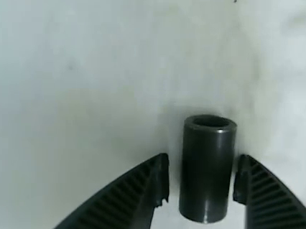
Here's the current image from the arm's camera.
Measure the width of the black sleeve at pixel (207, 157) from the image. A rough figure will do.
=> 0.02 meters or so.
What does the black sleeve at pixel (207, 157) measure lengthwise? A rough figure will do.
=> Approximately 0.04 meters.
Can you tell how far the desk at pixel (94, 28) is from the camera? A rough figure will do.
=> 0.12 meters, roughly.
